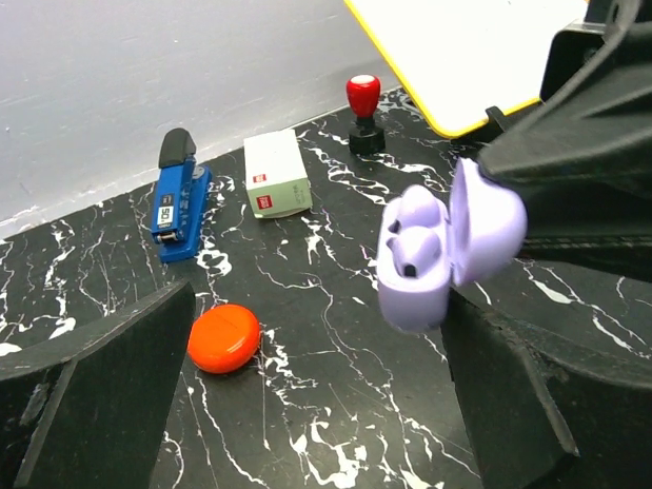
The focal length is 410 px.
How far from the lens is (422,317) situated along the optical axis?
11.5cm

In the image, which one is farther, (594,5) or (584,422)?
(594,5)

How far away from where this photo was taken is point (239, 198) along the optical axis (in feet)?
1.392

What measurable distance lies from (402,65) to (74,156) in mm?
373

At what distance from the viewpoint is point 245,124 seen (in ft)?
1.759

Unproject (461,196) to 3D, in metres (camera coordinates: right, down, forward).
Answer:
(0.039, -0.014, 0.119)

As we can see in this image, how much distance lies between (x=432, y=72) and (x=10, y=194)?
1.556 feet

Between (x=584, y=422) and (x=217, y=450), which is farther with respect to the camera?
(x=217, y=450)

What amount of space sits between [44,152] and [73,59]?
0.343 feet

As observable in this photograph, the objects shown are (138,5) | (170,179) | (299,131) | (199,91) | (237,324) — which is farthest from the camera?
(299,131)

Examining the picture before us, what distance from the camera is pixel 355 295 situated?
30.6cm

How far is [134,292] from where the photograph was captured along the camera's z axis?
1.118 feet

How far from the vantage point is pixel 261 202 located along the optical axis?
372 millimetres

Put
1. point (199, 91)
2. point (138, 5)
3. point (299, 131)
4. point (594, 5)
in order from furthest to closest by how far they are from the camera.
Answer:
point (299, 131) → point (199, 91) → point (138, 5) → point (594, 5)

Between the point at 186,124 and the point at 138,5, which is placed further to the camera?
the point at 186,124

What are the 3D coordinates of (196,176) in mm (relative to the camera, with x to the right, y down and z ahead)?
(-142, -75, 451)

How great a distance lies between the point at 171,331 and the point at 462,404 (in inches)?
3.63

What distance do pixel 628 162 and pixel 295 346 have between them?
219 millimetres

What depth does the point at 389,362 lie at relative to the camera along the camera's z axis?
0.262 m

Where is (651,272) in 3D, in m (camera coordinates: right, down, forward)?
(0.104, 0.009, 0.133)

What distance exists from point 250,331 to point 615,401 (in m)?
0.232

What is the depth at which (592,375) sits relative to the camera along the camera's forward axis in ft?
0.234

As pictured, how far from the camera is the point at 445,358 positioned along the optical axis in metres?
0.258
